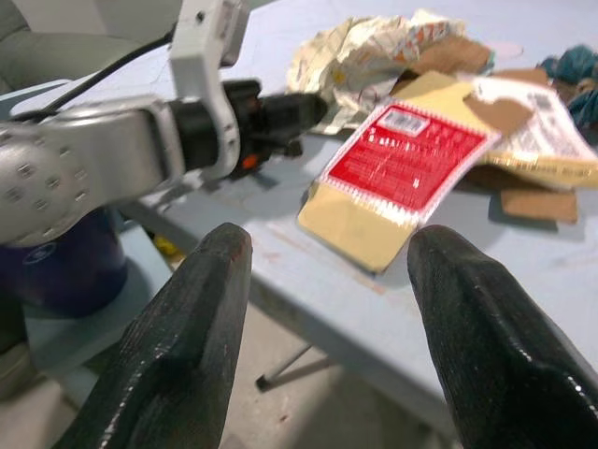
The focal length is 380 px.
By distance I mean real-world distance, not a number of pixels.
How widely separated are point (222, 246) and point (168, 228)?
0.694 ft

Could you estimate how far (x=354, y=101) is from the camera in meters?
0.292

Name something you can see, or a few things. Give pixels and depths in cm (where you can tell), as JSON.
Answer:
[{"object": "dark blue container", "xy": [65, 271]}, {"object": "red-labelled box", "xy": [406, 159], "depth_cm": 23.2}]

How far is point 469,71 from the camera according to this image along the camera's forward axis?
32.0 cm

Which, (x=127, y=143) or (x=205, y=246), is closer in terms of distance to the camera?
(x=205, y=246)

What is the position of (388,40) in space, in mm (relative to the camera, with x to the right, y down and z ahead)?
(65, -128, 267)

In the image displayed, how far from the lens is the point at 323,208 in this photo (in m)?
0.240

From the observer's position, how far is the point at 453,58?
1.084 ft

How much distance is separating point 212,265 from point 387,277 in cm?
15.3

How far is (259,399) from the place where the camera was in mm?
884

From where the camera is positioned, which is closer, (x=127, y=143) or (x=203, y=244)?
(x=203, y=244)

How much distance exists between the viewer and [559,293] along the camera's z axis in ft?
0.631

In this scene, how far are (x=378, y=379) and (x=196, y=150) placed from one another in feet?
0.564

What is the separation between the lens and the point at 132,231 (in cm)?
88.8

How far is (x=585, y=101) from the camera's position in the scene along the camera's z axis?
272 mm

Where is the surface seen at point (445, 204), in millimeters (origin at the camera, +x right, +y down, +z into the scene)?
(98, -10, 247)

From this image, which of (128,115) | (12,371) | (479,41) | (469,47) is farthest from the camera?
(12,371)

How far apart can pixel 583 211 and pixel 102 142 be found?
284 millimetres
